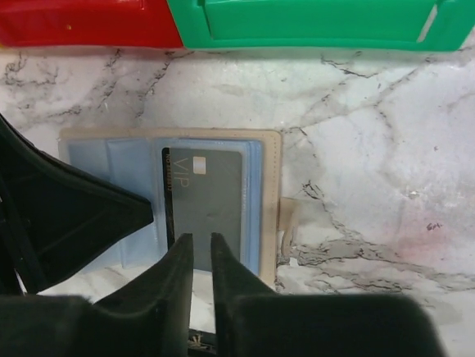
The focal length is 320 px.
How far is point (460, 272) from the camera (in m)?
0.18
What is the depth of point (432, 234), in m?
0.18
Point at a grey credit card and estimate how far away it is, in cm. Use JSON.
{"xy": [202, 180], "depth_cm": 20.8}
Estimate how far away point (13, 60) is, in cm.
23.4
